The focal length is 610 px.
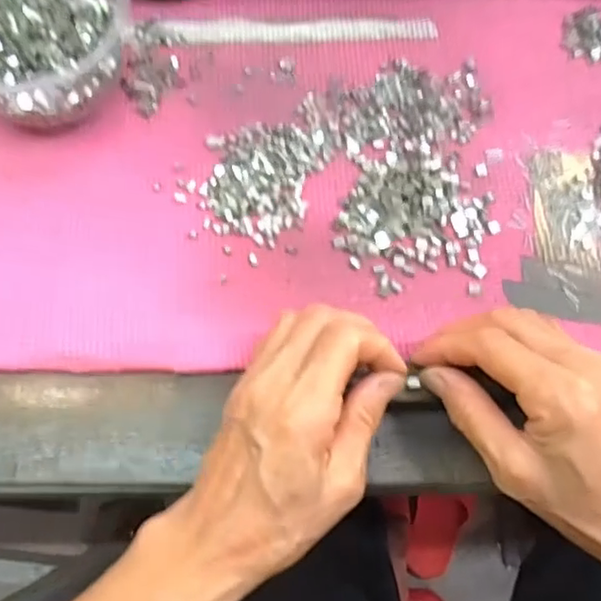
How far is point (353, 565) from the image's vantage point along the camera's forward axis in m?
0.53

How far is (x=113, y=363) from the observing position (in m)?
0.33

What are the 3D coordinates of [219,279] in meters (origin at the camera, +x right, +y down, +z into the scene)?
(-0.046, -0.012, 0.347)

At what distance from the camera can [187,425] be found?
33.0cm

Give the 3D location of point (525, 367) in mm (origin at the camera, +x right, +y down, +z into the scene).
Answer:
(92, 28, 252)

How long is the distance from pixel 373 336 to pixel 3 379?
20.3 cm

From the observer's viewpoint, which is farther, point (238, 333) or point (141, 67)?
point (141, 67)

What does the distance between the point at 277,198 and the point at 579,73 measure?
0.723 feet

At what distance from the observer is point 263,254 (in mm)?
353

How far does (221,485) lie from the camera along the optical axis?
0.870ft

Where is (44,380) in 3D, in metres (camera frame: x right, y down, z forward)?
(-0.140, 0.044, 0.336)

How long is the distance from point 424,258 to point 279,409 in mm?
144

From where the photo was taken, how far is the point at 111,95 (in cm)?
38.7

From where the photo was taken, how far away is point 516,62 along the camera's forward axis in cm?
40.4

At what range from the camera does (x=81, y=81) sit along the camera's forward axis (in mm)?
349

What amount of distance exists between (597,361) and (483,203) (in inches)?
5.61

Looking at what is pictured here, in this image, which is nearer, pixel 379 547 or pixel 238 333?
pixel 238 333

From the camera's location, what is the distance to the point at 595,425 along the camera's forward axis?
237 mm

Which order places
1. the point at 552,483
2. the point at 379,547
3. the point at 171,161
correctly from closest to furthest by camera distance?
the point at 552,483
the point at 171,161
the point at 379,547

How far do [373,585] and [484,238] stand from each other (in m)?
0.33

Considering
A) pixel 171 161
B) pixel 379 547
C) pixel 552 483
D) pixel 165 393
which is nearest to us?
pixel 552 483

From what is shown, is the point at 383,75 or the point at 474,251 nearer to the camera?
the point at 474,251

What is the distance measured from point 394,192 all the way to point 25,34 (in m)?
0.23
